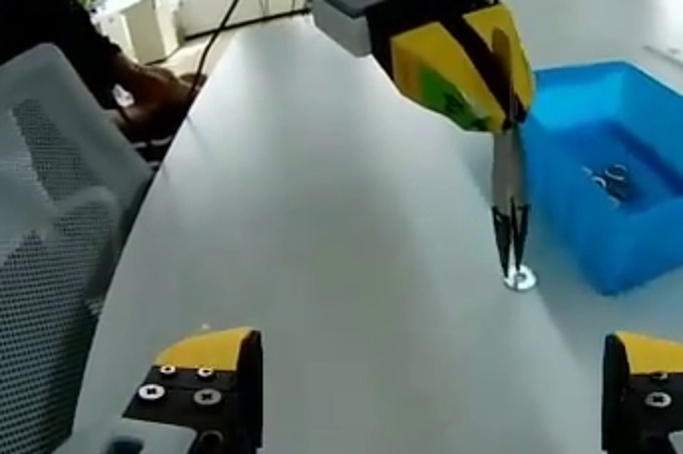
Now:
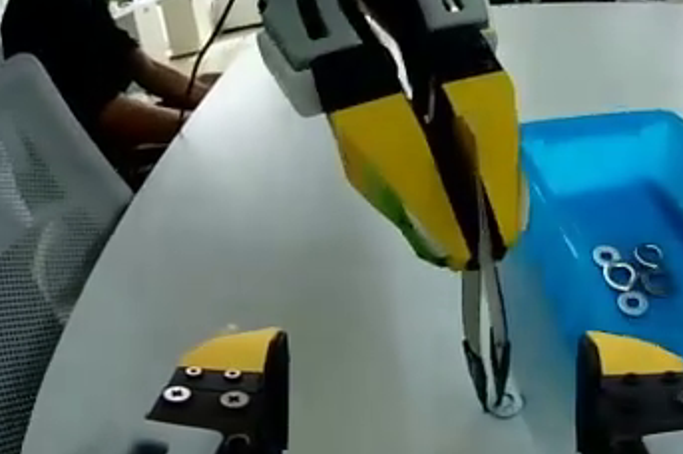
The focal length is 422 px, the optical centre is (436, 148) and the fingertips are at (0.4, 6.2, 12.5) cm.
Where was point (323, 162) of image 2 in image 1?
[316, 134]
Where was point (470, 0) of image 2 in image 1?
out of view
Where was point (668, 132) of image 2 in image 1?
[624, 78]
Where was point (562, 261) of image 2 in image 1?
[550, 176]
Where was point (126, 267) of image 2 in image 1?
[161, 230]
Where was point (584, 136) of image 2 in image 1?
[556, 85]
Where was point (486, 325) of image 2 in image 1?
[510, 190]
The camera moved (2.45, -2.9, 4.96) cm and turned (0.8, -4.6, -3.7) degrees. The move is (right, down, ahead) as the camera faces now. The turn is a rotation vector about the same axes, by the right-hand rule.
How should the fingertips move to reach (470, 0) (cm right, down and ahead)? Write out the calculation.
Same point in image 1: out of view, so can't triangulate
Estimated depth ≈ 13.6 cm
Right of the camera ≈ 1.1 cm
Down from the camera ≈ -5.0 cm
Offset = (right, down, depth) - fingertips = (1.1, -5.0, 13.6) - (0.4, 6.2, 12.5) = (0.7, -11.2, 1.1) cm
Between the fingers? no
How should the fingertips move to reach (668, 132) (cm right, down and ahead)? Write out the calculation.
Same point in image 1: (624, 78)
Lens distortion: too large to triangulate
Estimated depth ≈ 24.0 cm
Right of the camera ≈ 14.7 cm
Down from the camera ≈ -1.0 cm
Offset = (right, down, depth) - fingertips = (14.7, -1.0, 24.0) - (0.4, 6.2, 12.5) = (14.3, -7.2, 11.5) cm
Between the fingers? no
